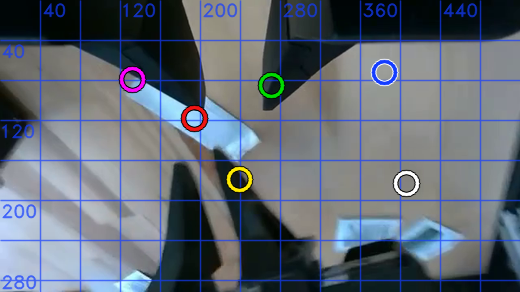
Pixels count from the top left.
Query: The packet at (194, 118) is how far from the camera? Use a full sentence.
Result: The camera is separated from the packet at (194, 118) by 7 inches.
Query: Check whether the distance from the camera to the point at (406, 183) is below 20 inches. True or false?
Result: True
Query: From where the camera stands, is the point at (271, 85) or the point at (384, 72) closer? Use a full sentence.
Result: Between the point at (271, 85) and the point at (384, 72), the one closer to the camera is the point at (271, 85).
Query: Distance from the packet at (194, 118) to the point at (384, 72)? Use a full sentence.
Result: The vector from the point at (384, 72) to the packet at (194, 118) has a length of 5 inches.
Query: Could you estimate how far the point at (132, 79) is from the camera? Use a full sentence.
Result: In camera coordinates, the point at (132, 79) has a depth of 7 inches.
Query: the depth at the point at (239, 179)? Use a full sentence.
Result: The range from the camera to the point at (239, 179) is 6 inches.
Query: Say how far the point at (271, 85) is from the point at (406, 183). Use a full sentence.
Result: Measured in 3D, the distance from the point at (271, 85) to the point at (406, 183) is 7 inches.
